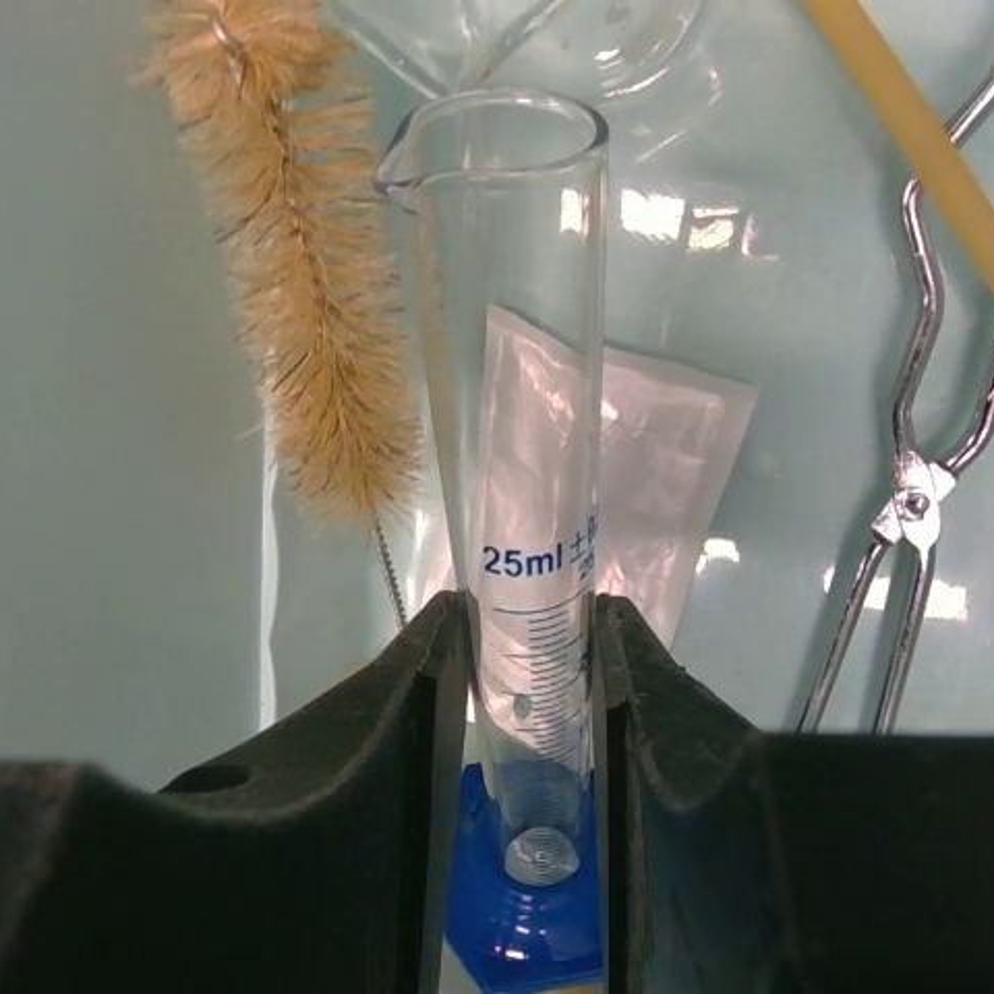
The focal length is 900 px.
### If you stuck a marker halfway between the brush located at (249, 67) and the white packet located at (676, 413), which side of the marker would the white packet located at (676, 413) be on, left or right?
right

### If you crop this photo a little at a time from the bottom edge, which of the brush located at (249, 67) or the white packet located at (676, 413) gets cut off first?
the white packet

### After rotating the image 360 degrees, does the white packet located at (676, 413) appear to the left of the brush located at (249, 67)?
no

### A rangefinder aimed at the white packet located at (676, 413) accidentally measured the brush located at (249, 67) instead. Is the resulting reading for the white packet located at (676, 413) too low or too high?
too low

